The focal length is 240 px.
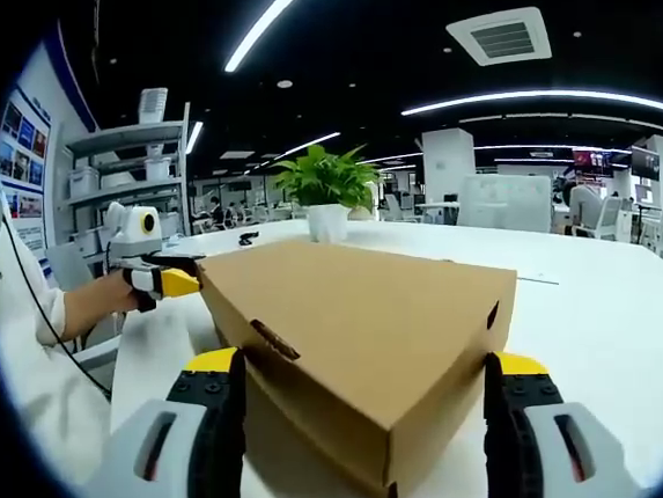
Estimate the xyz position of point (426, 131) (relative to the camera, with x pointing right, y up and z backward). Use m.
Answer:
(2.071, 2.638, -4.678)

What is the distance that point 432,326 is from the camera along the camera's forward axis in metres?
0.09

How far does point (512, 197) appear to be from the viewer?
32.82 inches

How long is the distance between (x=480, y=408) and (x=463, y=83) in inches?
152.74

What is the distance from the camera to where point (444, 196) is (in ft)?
15.18

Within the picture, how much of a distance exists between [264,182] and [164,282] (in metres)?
5.75

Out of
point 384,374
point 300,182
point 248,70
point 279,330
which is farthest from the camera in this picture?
point 248,70

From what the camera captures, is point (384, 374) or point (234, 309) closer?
point (384, 374)

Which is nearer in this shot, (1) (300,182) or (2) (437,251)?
(2) (437,251)

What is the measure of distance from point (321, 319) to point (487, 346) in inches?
3.30

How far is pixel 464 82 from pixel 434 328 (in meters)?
3.83

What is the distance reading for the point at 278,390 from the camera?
3.77 inches

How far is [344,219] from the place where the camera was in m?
0.85

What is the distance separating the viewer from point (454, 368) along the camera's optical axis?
69mm

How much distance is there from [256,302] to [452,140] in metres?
5.68

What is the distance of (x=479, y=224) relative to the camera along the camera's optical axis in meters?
0.95

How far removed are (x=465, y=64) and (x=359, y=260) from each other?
332.8cm

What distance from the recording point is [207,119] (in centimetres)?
353.2

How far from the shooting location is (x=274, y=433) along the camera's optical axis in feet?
0.40

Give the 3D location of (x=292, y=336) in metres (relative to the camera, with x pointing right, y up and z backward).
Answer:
(-0.017, -0.037, -0.097)

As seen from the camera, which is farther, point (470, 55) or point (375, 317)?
point (470, 55)

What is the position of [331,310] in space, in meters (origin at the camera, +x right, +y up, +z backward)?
(0.000, -0.030, -0.117)

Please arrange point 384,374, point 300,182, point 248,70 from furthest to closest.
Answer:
point 248,70, point 300,182, point 384,374
